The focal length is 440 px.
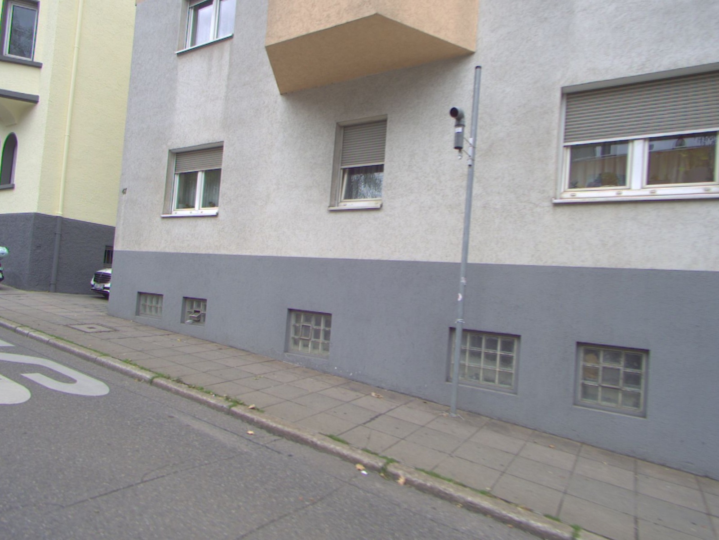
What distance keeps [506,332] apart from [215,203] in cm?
636

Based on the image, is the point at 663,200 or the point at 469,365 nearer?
the point at 663,200

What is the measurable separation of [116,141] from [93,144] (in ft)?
2.43

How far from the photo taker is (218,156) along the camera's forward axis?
8755 mm

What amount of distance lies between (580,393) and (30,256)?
45.3ft

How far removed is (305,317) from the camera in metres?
7.26

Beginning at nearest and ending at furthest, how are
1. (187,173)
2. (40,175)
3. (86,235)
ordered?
(187,173) < (40,175) < (86,235)

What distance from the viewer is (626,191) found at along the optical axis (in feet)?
16.7

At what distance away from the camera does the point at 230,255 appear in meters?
8.14

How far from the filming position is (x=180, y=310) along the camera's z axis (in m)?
8.71

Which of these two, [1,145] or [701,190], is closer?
[701,190]

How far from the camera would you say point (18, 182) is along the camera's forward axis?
43.3ft

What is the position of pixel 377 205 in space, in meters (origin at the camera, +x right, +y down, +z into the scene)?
(0.27, -0.94, 6.78)

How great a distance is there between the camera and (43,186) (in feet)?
41.3

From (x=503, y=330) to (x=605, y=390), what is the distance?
1.26 metres

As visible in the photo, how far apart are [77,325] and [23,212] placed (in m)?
6.66

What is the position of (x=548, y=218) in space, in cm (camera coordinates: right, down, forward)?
(229, -60, 536)

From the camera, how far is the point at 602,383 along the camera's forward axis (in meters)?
4.94

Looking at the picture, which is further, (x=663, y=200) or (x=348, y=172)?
(x=348, y=172)

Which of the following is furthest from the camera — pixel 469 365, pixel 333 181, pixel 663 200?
pixel 333 181

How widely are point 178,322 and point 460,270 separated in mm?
5740

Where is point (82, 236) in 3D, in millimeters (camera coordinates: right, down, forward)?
(-8343, -954, 13410)

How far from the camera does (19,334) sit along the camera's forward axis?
7.55 m
